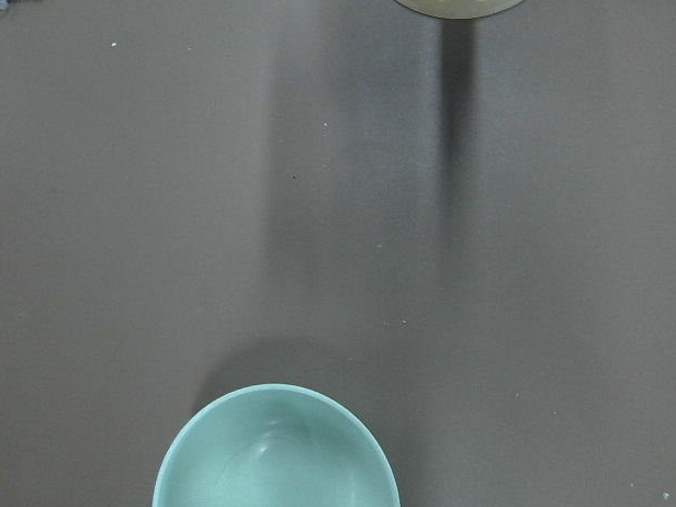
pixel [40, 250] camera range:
373 mm
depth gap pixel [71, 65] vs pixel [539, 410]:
79 mm
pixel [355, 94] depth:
365 mm
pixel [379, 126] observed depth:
359 mm
